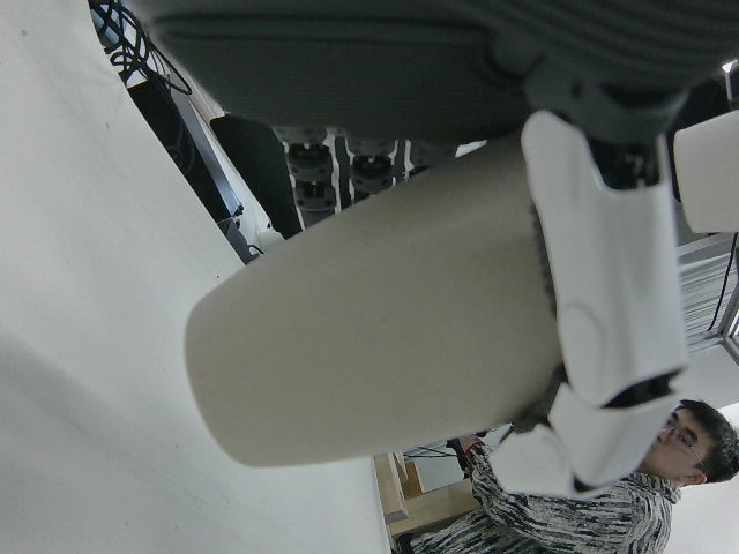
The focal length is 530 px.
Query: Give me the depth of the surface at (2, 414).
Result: 287 mm
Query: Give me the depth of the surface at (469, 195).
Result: 103 mm
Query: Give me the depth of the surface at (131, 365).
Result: 422 mm
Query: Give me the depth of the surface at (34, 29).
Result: 442 mm
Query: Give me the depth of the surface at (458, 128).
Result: 93 mm
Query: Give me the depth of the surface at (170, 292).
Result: 533 mm
